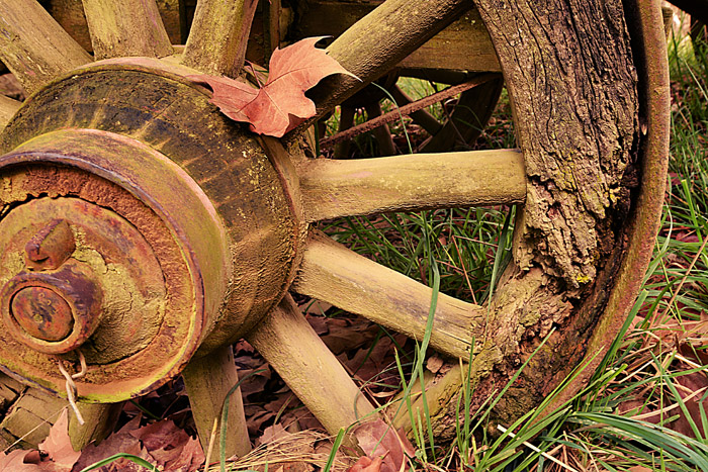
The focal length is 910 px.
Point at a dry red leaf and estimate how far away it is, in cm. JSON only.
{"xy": [276, 91], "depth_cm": 93.0}
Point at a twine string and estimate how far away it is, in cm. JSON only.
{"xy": [73, 384], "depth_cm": 91.4}
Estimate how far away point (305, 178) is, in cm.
101.1
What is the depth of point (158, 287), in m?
0.88
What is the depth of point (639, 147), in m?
0.92
